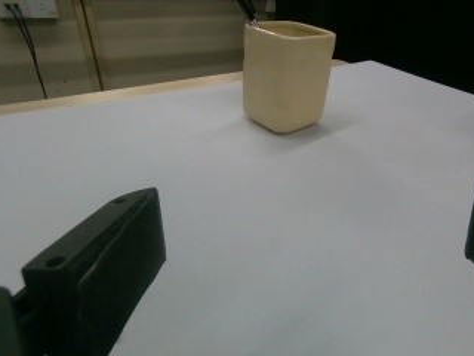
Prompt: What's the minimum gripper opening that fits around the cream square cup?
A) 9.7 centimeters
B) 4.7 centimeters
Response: A) 9.7 centimeters

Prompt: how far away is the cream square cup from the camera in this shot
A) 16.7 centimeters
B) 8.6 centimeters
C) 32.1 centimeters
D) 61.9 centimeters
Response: C) 32.1 centimeters

